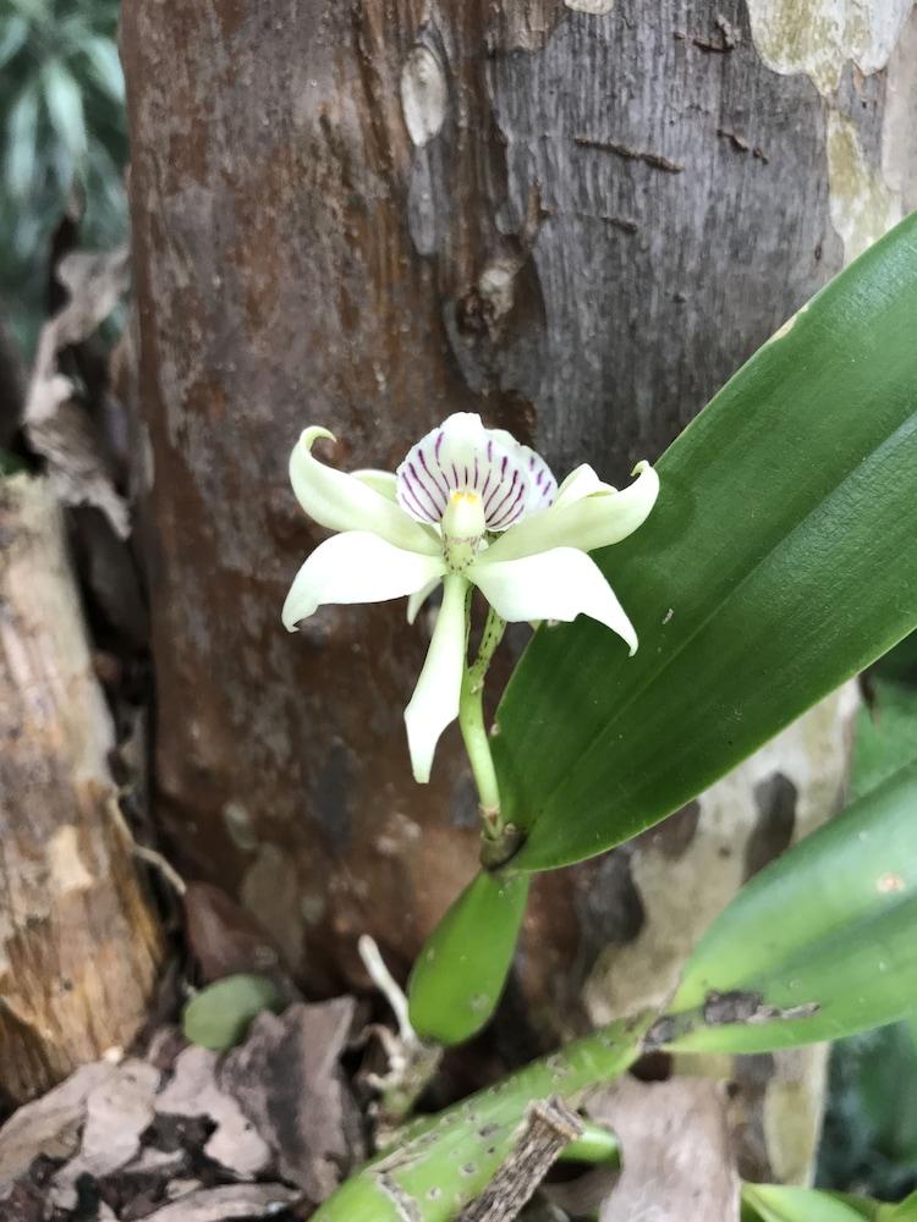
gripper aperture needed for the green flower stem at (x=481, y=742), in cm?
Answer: Somewhere near 0.3 centimetres.
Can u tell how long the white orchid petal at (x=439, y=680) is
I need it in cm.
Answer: Around 2.8 centimetres, longest side.
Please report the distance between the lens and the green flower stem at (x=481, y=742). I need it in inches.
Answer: Maybe 7.0 inches.
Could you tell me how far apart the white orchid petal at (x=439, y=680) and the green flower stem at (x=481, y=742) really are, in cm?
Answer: approx 1.7 centimetres
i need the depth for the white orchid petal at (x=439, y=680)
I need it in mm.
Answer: Somewhere near 165 millimetres.
